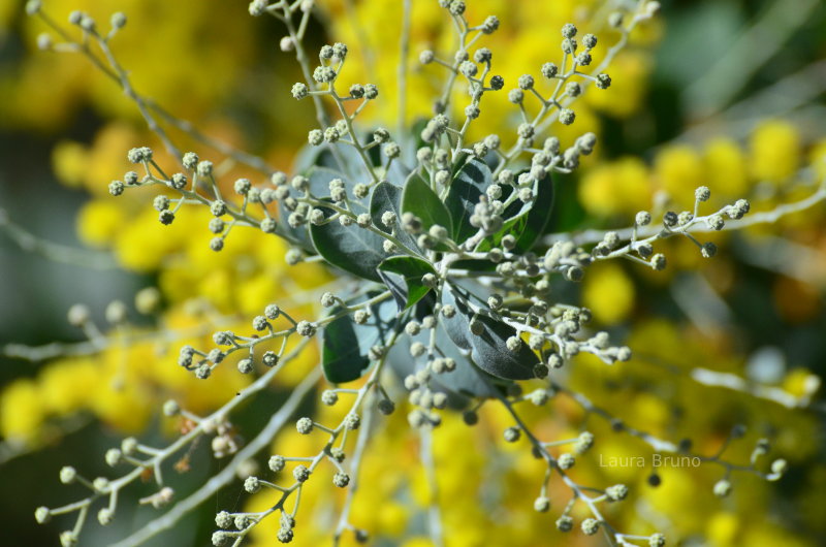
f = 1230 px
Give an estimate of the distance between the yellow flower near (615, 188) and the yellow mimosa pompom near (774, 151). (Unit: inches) 1.2
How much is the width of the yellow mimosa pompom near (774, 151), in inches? 0.4
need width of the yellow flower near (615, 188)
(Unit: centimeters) 1.2
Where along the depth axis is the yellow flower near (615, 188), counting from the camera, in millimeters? 212
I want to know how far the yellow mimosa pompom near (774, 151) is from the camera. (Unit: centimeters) 21.6
